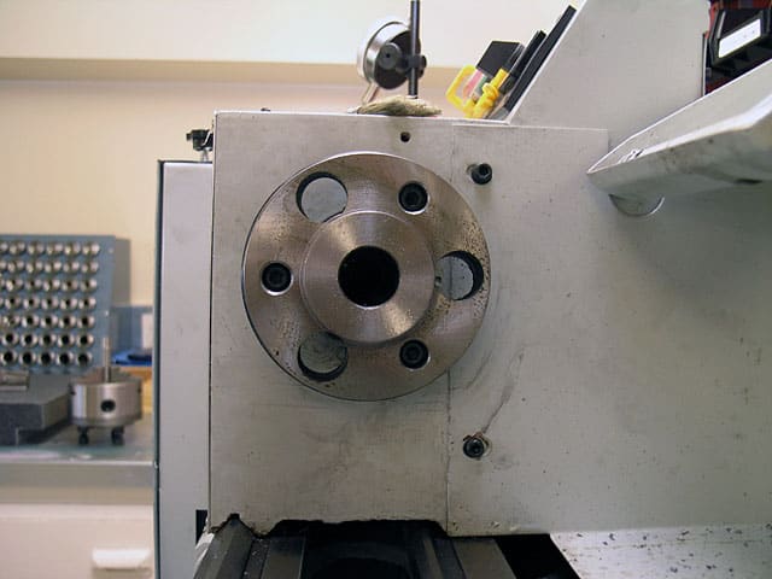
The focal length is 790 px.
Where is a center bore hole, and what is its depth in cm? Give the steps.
Position in the image: (368, 276)
Edge pixels: (338, 269), (398, 284)
Size in pixels = √((398 - 338)² + (284 - 269)²) = 62 px
Actual size ≈ 2.2 cm
Distance from the camera = focal length · actual size / size in pixels = 790 · 2.2 / 62 = 28.0 cm
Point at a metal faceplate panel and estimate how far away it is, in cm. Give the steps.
Position in the image: (272, 405)
Edge pixels: (286, 116), (326, 518)
Size in pixels = √((326 - 286)² + (518 - 116)²) = 404 px
Actual size ≈ 14.5 cm
Distance from the camera = focal length · actual size / size in pixels = 790 · 14.5 / 404 = 28.4 cm
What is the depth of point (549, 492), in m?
0.29
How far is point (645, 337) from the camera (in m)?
0.29
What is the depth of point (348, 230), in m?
0.26
